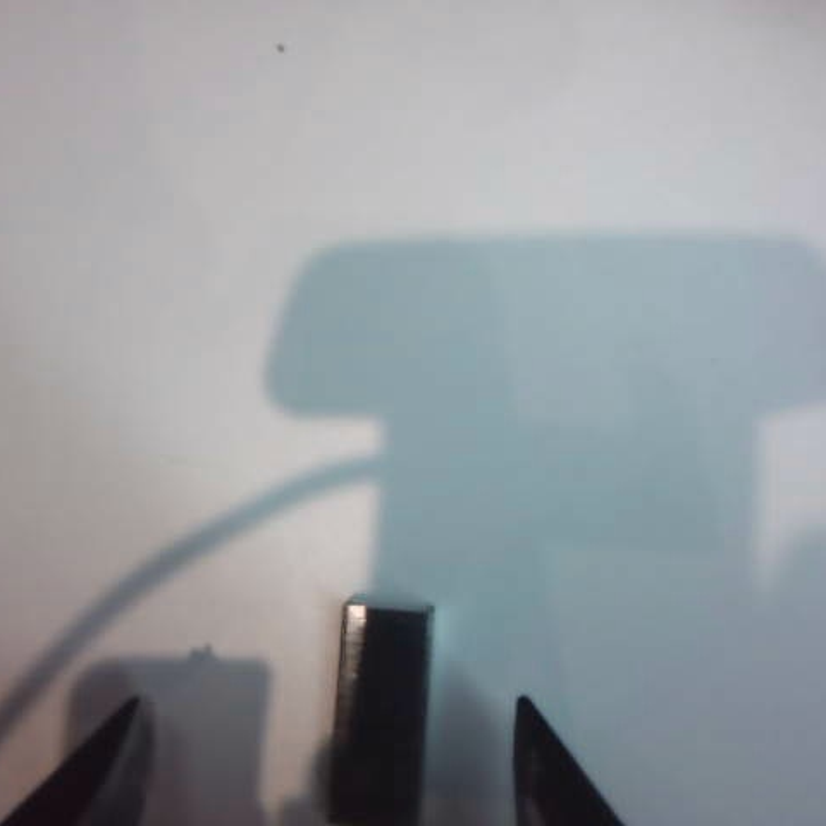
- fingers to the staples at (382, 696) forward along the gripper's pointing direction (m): 0.010
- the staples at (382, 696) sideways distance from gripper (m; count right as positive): 0.006
